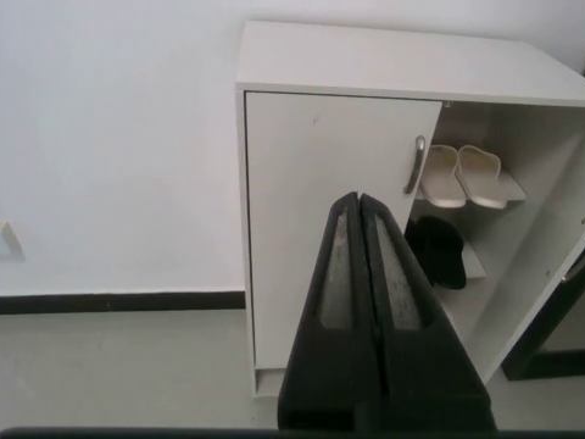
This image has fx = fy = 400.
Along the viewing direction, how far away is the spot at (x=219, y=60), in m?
about 0.350 m
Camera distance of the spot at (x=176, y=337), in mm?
about 492 mm
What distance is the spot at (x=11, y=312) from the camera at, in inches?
about 19.9 in
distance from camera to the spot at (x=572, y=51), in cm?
about 38.0 cm
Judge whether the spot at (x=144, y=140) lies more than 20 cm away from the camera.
yes
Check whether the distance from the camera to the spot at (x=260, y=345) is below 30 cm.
no
